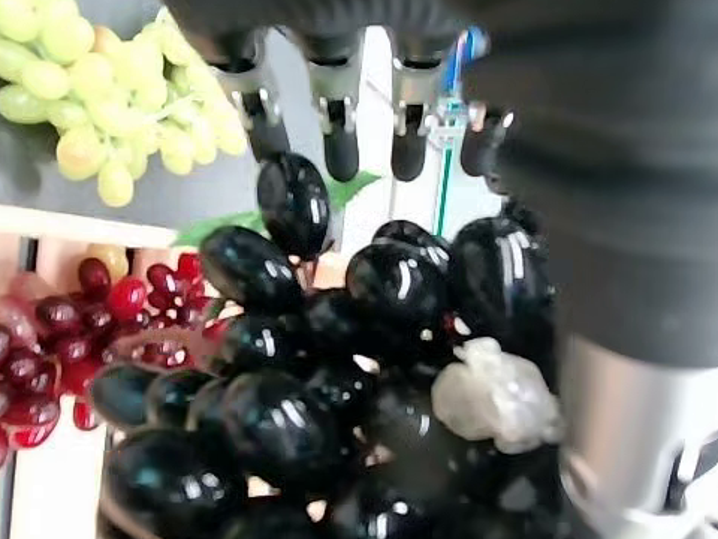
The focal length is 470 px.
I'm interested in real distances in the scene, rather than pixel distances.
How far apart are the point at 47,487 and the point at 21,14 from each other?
0.27 m

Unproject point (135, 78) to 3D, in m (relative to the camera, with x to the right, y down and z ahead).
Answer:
(-0.138, -0.117, 0.316)

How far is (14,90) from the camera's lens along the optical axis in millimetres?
264

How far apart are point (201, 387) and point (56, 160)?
0.906 feet

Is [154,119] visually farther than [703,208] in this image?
Yes

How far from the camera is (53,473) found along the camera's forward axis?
312 millimetres

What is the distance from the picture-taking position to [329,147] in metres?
0.18

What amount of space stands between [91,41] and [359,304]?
0.825 ft

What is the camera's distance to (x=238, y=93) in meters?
0.14

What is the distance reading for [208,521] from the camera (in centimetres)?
9.1

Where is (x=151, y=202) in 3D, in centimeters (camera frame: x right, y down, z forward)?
(-16.0, -5.0, 38.4)

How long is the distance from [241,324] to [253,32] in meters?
0.06

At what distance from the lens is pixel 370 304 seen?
108mm

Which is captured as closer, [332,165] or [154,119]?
[332,165]

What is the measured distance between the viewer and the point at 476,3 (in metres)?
0.06

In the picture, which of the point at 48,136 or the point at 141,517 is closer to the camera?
the point at 141,517

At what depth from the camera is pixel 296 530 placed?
3.48 inches
